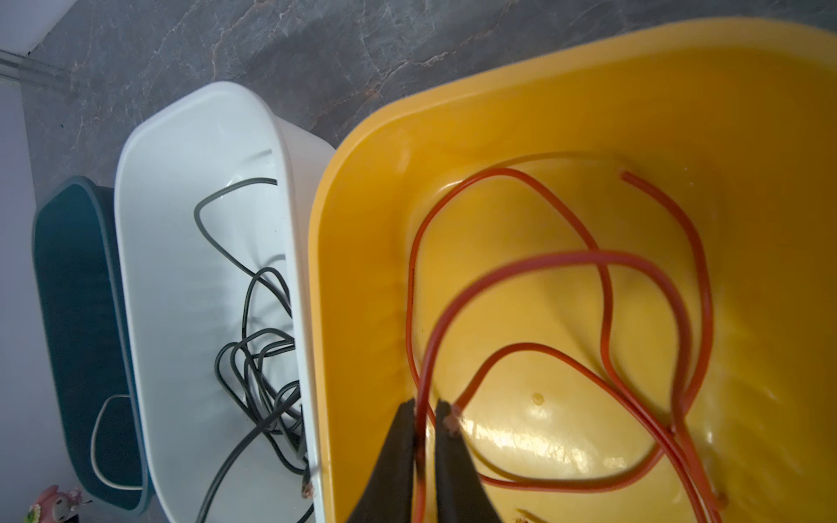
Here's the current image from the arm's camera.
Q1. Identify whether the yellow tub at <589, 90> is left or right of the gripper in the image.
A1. right

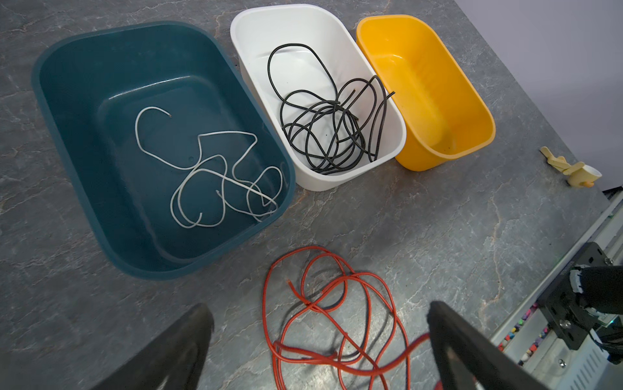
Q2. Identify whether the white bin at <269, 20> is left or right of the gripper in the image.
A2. left

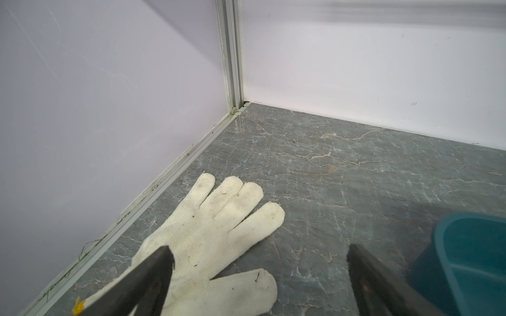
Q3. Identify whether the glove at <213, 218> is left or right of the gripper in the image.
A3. left

